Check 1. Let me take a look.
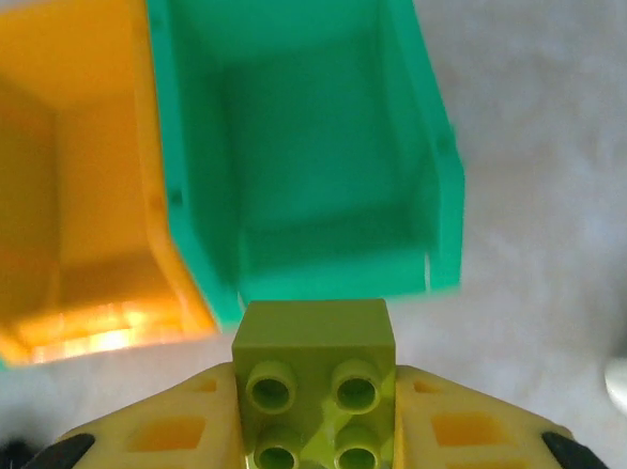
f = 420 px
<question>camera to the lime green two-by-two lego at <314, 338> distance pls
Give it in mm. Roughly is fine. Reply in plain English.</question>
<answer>From the look of it, the lime green two-by-two lego at <314, 338> is 82mm from the camera.</answer>
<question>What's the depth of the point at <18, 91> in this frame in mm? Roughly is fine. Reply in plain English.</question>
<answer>The camera sees the point at <18, 91> at a depth of 248mm.</answer>
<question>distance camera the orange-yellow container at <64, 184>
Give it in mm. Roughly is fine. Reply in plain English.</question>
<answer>Looking through the camera, the orange-yellow container at <64, 184> is about 269mm away.</answer>
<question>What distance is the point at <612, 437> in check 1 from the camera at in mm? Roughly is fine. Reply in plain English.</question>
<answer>The range from the camera to the point at <612, 437> in check 1 is 209mm.</answer>
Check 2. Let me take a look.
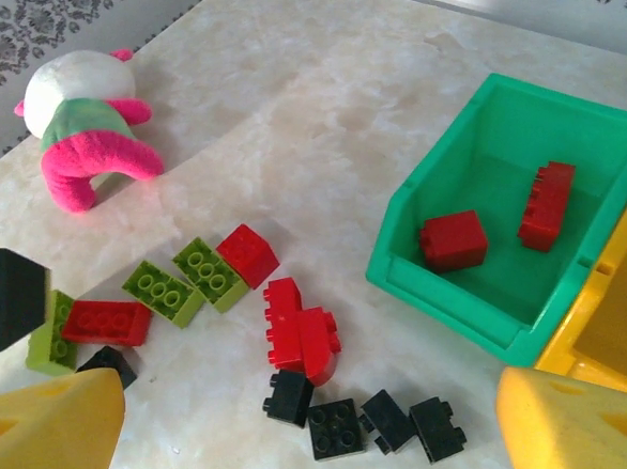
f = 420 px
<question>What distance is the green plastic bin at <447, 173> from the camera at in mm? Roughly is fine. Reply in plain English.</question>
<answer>From where the picture was taken, the green plastic bin at <447, 173> is about 320mm away.</answer>
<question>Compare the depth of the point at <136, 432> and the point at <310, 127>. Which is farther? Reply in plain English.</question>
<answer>In this photo, of the point at <136, 432> and the point at <310, 127>, the more distant one is the point at <310, 127>.</answer>
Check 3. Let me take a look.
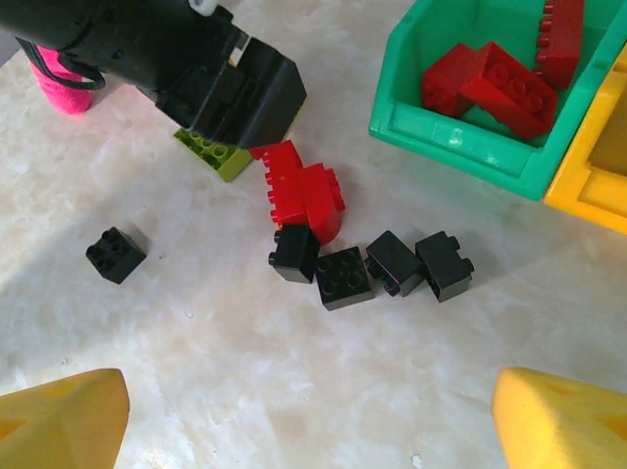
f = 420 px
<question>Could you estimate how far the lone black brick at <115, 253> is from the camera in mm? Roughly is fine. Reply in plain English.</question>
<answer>The depth at the lone black brick at <115, 253> is 321mm.</answer>
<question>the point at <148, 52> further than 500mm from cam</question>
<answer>No</answer>
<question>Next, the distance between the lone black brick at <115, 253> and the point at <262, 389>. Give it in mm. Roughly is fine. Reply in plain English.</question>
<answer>Measured in 3D, the distance from the lone black brick at <115, 253> to the point at <262, 389> is 154mm.</answer>
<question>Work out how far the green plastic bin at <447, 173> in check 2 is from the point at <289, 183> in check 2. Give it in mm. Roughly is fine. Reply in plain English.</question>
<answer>Between the green plastic bin at <447, 173> in check 2 and the point at <289, 183> in check 2, the distance is 153mm.</answer>
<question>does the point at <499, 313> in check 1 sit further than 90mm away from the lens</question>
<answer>Yes</answer>
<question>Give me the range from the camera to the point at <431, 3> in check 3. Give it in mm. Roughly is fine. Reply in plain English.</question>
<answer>The point at <431, 3> in check 3 lies at roughly 267mm from the camera.</answer>
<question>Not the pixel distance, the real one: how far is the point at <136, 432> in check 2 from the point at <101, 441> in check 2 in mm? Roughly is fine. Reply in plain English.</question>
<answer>The direct distance between the point at <136, 432> in check 2 and the point at <101, 441> in check 2 works out to 266mm.</answer>
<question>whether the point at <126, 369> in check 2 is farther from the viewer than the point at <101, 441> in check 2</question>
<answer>Yes</answer>
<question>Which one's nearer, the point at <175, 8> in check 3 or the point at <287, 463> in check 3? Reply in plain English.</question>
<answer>Looking at the point at <175, 8> in check 3 and the point at <287, 463> in check 3, the camera sits closer to the point at <175, 8> in check 3.</answer>
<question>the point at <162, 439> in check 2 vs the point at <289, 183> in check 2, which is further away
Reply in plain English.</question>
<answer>Out of the point at <162, 439> in check 2 and the point at <289, 183> in check 2, the one further from the camera is the point at <289, 183> in check 2.</answer>
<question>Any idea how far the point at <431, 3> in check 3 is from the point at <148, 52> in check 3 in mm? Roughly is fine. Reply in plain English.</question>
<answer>The distance separating the point at <431, 3> in check 3 and the point at <148, 52> in check 3 is roughly 179mm.</answer>
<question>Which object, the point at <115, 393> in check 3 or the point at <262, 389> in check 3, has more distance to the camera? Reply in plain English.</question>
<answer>Ranking the point at <115, 393> in check 3 and the point at <262, 389> in check 3 by depth, the farther comes out as the point at <262, 389> in check 3.</answer>
